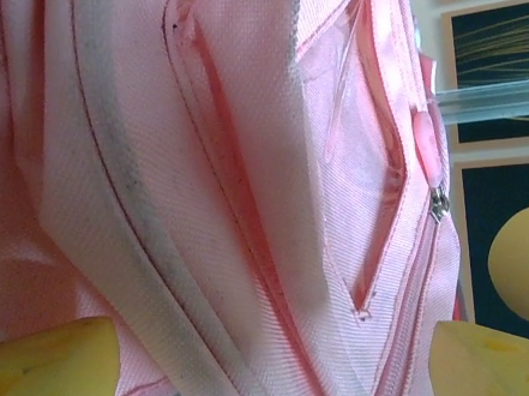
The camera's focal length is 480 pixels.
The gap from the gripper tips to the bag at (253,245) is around 0.021 metres.
